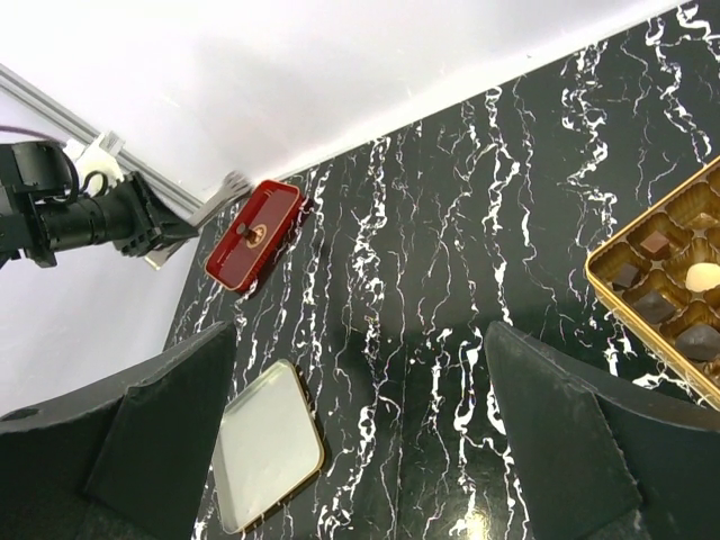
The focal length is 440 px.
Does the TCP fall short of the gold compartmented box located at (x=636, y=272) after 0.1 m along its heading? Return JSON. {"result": true}
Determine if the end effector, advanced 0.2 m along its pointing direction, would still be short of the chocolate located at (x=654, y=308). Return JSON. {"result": false}
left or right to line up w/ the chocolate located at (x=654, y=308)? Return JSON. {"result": "right"}
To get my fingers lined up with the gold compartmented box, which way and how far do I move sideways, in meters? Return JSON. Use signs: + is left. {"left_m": -0.266}
